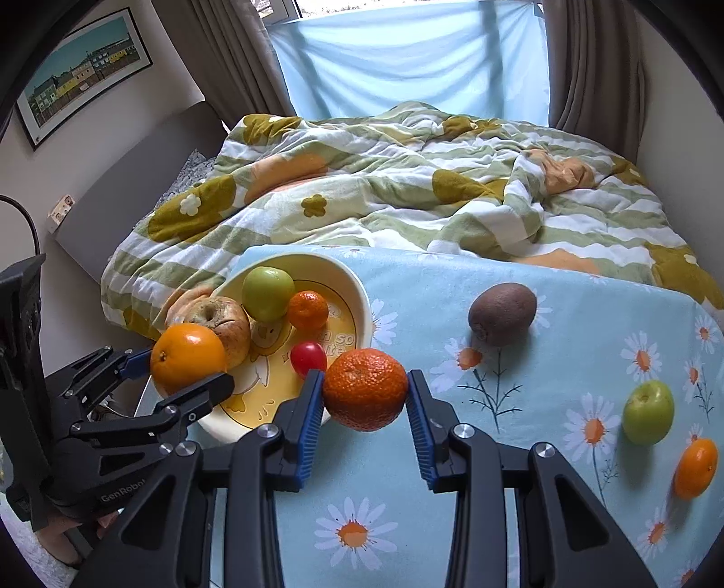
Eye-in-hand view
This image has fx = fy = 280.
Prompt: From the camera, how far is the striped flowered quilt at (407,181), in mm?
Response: 622 mm.

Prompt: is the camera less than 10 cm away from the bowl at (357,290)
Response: No.

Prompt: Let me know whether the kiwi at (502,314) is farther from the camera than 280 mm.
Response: No.

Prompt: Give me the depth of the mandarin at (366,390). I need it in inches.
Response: 4.0 in.

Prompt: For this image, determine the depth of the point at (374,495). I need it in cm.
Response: 17.5 cm.

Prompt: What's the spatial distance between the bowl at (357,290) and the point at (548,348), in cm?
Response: 18.0 cm.

